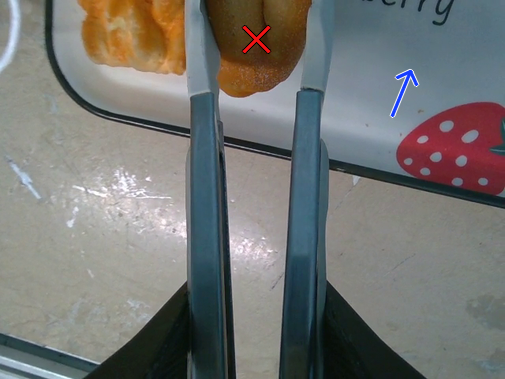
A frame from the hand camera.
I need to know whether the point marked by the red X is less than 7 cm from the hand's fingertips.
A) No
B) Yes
A
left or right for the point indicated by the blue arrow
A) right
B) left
A
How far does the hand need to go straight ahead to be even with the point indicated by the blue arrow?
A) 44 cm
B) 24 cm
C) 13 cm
C
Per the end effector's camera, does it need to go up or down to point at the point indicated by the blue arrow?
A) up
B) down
A
